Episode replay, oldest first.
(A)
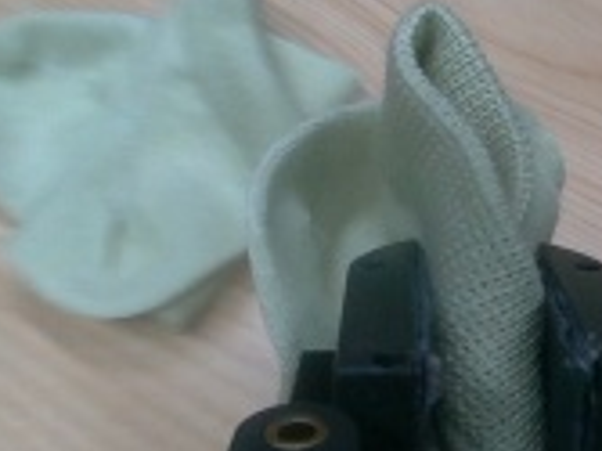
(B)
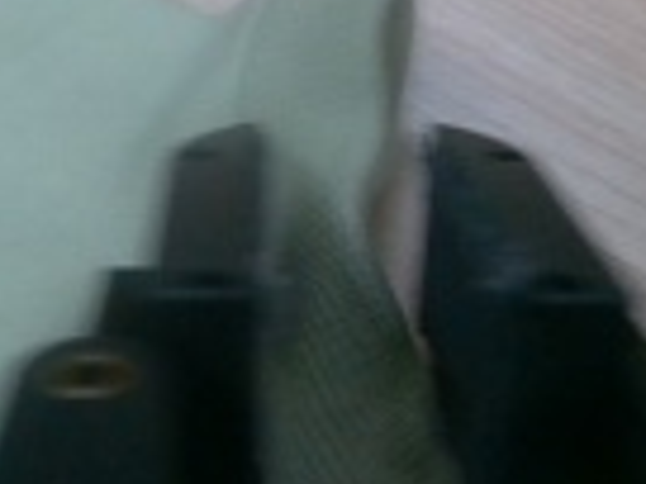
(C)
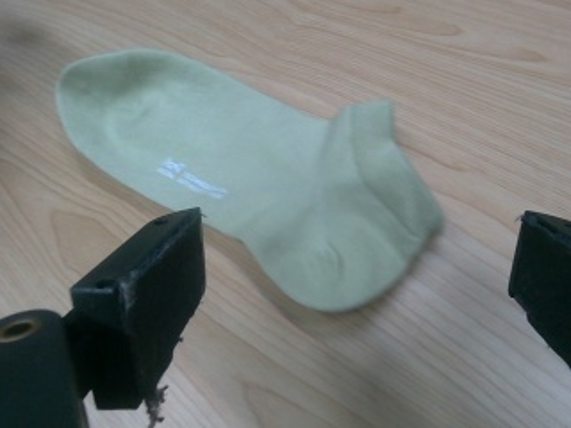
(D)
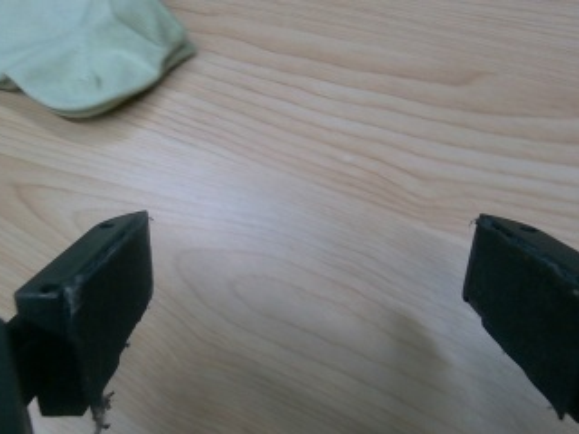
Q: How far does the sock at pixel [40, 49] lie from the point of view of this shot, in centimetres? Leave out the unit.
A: 17.5
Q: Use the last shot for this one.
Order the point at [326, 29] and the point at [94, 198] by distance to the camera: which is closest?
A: point at [94, 198]
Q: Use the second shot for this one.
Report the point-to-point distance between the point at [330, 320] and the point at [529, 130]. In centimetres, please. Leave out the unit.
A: 4.8
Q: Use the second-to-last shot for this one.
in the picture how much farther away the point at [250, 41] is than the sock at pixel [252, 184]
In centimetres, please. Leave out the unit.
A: 6.1
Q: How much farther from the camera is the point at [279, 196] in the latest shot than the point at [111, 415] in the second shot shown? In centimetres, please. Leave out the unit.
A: 7.7
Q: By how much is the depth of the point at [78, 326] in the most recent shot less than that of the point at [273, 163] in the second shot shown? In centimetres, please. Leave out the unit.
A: 4.3
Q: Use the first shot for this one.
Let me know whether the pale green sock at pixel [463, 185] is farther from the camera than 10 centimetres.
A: no
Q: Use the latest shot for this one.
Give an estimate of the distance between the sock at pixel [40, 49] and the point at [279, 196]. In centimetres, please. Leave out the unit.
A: 13.6
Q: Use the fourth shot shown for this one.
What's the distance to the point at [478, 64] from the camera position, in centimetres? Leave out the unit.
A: 17.7
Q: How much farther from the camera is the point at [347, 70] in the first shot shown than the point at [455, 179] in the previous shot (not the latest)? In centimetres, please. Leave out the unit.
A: 2.8
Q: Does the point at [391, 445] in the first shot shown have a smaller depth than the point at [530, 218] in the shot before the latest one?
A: yes
